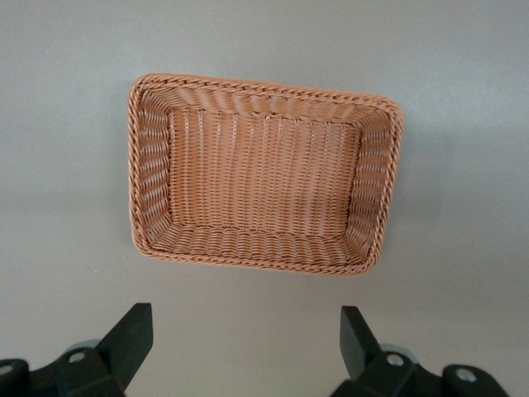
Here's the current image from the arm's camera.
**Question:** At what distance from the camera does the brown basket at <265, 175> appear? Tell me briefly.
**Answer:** The brown basket at <265, 175> sits about 18.6 in away.

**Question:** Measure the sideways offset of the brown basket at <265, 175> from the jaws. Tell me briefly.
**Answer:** My estimate is 0.3 in right.

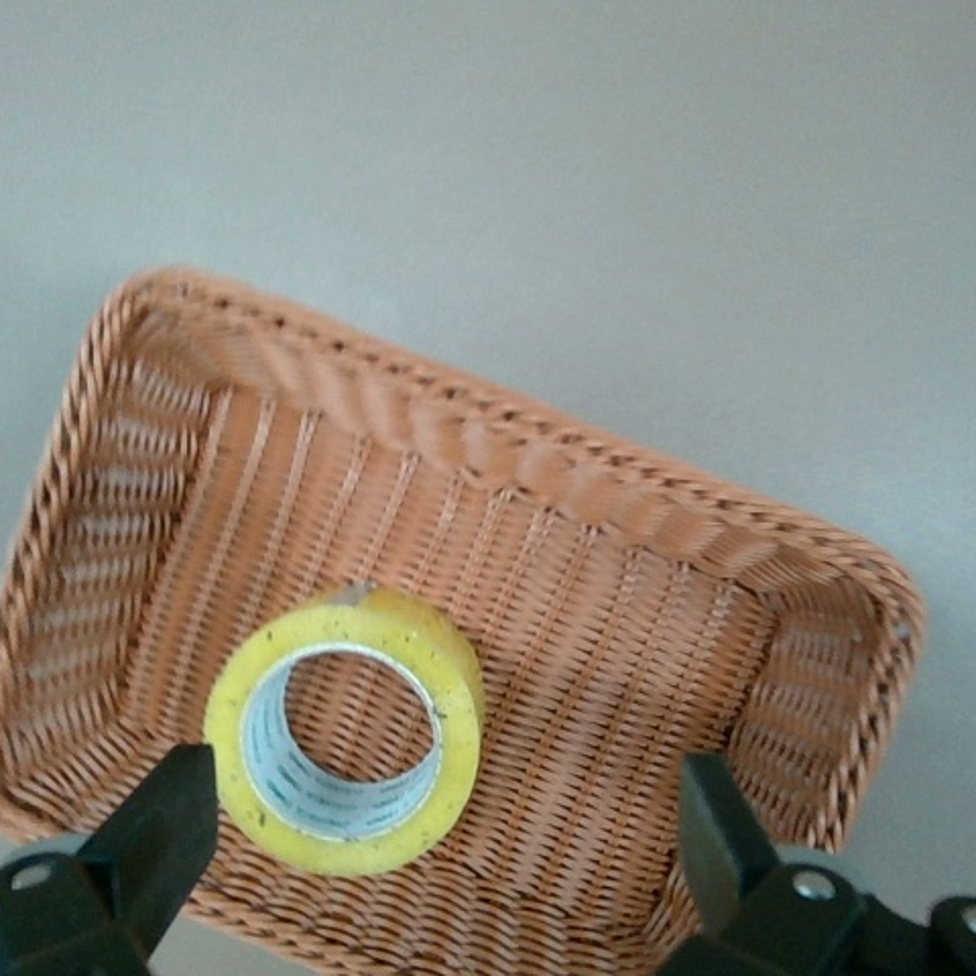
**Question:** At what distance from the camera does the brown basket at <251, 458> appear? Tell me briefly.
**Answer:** The brown basket at <251, 458> sits about 14.2 in away.

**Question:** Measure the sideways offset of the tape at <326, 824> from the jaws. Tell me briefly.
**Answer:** My estimate is 2.4 in left.

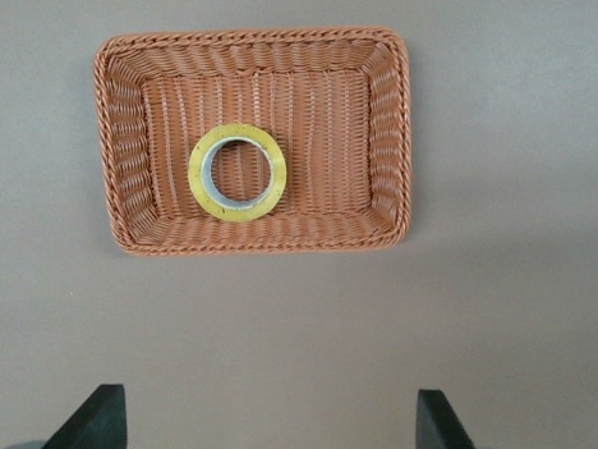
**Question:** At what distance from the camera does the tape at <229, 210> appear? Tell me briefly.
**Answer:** The tape at <229, 210> sits about 22.5 in away.

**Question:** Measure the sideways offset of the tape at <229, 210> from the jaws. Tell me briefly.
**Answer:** My estimate is 3.0 in left.

